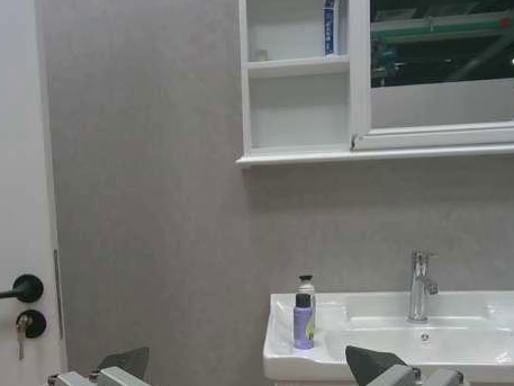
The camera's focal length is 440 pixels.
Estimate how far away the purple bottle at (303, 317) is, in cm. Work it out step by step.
Real size: about 12.5 cm
Opposite edges: (303, 294), (303, 349)
Apparent size = 349 - 294 = 55 px
Distance = focal length * real size / apparent size = 440 * 12.5 / 55 = 100.0 cm
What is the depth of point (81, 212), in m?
1.355
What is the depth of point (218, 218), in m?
1.301
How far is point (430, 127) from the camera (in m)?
1.099
